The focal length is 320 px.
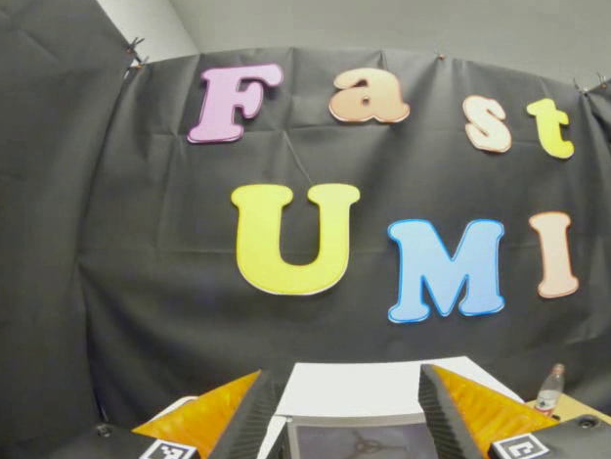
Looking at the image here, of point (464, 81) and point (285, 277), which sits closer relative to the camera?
point (285, 277)

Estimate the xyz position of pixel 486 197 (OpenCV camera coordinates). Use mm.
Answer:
(541, -112, 824)

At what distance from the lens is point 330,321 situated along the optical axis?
0.773 m

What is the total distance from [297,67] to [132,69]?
0.681m

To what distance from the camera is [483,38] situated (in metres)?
1.621

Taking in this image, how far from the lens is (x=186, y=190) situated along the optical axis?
85.9 cm

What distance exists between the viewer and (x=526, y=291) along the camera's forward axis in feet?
2.474

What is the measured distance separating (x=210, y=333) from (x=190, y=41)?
2452 millimetres

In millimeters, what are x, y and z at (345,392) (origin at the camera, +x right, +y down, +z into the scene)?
(69, 356, 521)

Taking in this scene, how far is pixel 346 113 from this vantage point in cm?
89.4

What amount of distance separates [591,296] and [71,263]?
5.479 ft

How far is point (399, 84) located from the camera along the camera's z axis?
2.962 feet

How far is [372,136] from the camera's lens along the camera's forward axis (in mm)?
874

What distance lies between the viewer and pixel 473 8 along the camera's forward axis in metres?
1.379

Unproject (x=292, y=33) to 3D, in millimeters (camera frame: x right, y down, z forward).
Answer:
(-143, -1682, 1944)

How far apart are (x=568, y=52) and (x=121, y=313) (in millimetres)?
3230

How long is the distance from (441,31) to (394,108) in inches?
63.00

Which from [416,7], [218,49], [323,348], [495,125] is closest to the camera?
[323,348]

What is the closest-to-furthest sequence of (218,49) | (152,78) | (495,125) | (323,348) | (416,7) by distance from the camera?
(323,348), (495,125), (152,78), (416,7), (218,49)

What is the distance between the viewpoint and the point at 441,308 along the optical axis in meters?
0.770

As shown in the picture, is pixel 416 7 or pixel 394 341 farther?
pixel 416 7

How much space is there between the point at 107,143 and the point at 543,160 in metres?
1.503

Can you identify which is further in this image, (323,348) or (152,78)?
(152,78)
